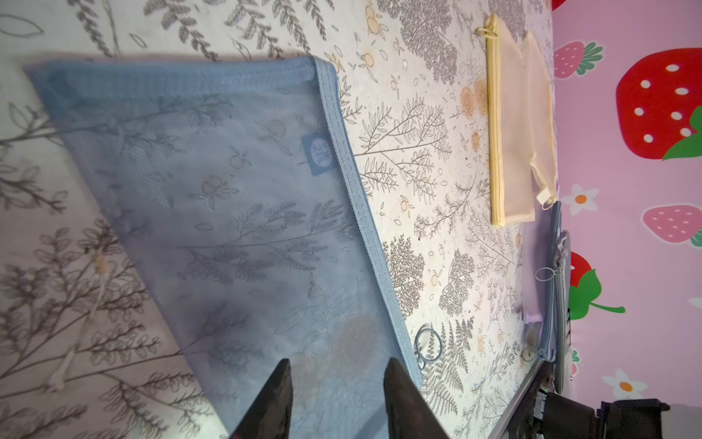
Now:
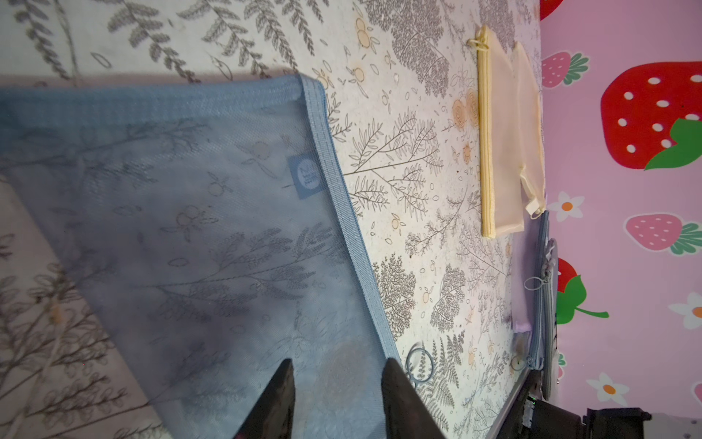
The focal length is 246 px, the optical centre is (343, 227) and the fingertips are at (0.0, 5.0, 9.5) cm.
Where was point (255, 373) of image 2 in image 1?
[272, 336]
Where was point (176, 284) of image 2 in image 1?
[201, 247]
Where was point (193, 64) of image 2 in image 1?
[217, 46]
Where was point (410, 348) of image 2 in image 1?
[419, 328]
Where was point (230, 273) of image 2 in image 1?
[249, 240]
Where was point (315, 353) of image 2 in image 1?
[327, 323]
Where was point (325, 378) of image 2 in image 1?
[337, 348]
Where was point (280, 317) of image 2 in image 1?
[295, 286]
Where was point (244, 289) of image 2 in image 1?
[262, 256]
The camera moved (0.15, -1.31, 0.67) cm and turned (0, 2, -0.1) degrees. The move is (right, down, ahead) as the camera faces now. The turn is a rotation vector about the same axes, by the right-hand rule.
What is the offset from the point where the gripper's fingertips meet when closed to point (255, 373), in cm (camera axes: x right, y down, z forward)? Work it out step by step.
In image 1: (272, 336)
Lens distortion: small
With the camera's turn undone = (272, 336) rotated by (0, -2, 0.1) degrees = (262, 337)
Disparity in y = 337 - 373 = -36 px
Pixels from centre = 337 - 227 = 110 px
Depth = (focal length * move down - pixels from centre * move ahead) / disparity = (246 * (-1.31) - 110 * 0.67) / (-36) = (-322.26 - 73.7) / (-36) = -395.96 / (-36) = 11.0 cm
Right of the camera ~ -3.9 cm
Down from the camera ~ 6.1 cm
Offset = (right, down, depth) - fingertips = (-3.9, 6.1, 11.0) - (0.0, 5.0, 9.5) = (-3.9, 1.1, 1.5) cm
Between the fingers? maybe
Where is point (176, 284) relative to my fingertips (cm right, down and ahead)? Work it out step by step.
In image 1: (201, 247)
Lens distortion: small
With the camera's turn undone = (201, 247) rotated by (0, -2, 0.1) degrees = (189, 247)
Disparity in y = 247 - 284 = -37 px
Pixels from centre = 247 - 227 = 20 px
Depth = (focal length * move down - pixels from centre * move ahead) / disparity = (246 * (-1.31) - 20 * 0.67) / (-37) = (-322.26 - 13.4) / (-37) = -335.66 / (-37) = 9.1 cm
Right of the camera = (x - centre x) * depth / focal length = (176 - 343) * 9.1 / 246 = -6.2 cm
Down from the camera = (y - centre y) * depth / focal length = (284 - 227) * 9.1 / 246 = 2.1 cm
Offset = (right, down, depth) - fingertips = (-6.2, 2.1, 9.1) - (0.0, 5.0, 9.5) = (-6.2, -2.9, -0.4) cm
Between the fingers? no
